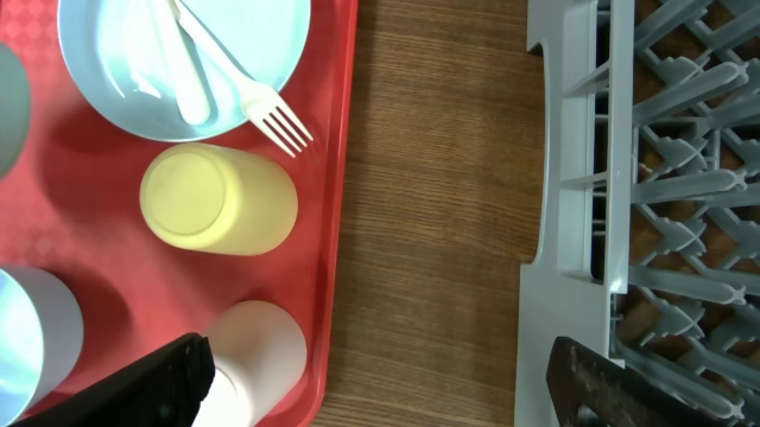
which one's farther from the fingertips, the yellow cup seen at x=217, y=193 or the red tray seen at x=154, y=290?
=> The red tray.
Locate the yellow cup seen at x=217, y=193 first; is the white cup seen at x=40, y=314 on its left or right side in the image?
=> Left.
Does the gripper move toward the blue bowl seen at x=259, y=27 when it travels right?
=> No.
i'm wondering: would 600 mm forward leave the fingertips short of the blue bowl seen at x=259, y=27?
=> No.
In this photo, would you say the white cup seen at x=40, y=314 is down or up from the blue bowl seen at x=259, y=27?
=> Down.
